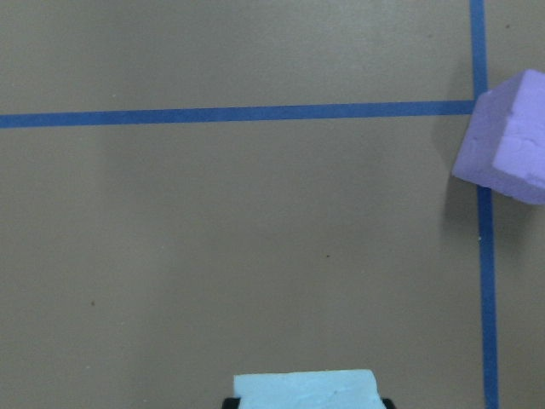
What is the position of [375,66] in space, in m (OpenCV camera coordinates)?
(0.073, -0.097, 0.277)

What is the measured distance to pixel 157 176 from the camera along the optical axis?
11.29 inches

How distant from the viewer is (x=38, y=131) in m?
0.290

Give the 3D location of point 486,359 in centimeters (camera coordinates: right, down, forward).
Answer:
(15.4, 11.2, 28.2)

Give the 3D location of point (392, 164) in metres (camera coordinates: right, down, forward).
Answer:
(0.085, -0.028, 0.278)

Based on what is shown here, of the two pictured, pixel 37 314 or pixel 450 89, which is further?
pixel 37 314

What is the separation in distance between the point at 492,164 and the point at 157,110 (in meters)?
0.227

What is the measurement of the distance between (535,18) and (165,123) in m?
0.271

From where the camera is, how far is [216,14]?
0.930 ft

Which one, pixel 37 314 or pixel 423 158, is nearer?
pixel 423 158

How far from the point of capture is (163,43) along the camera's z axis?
28.4 cm

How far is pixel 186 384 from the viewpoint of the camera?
0.293 m

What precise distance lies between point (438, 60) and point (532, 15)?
0.237ft

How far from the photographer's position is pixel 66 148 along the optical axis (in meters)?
0.289

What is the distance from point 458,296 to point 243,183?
17.4 cm

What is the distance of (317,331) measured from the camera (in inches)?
11.33

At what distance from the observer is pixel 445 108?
0.906ft

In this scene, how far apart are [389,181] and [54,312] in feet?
0.877

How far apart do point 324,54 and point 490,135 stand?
12.4 cm

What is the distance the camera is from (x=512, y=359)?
28.2 cm
